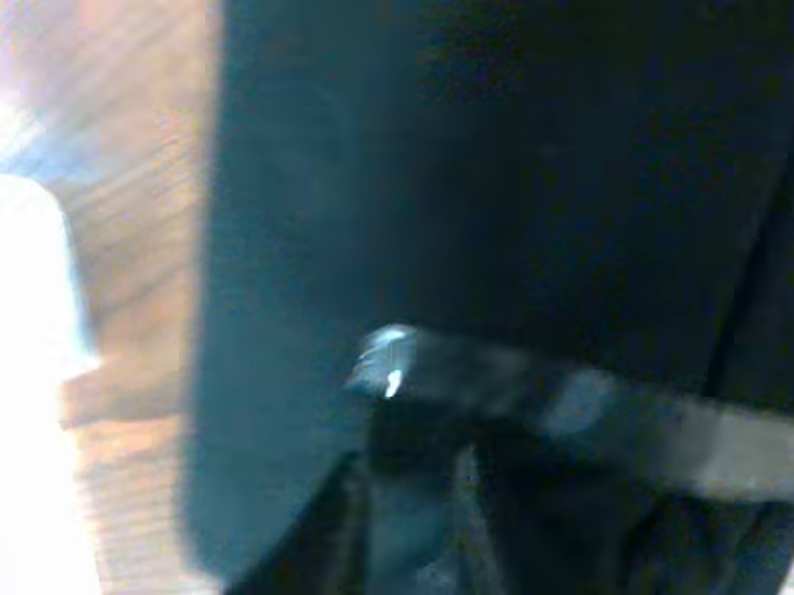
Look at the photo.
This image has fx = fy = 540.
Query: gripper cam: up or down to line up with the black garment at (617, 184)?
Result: Up.
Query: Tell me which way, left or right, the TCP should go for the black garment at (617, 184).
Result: Right.
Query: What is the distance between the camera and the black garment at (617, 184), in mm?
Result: ~97 mm.
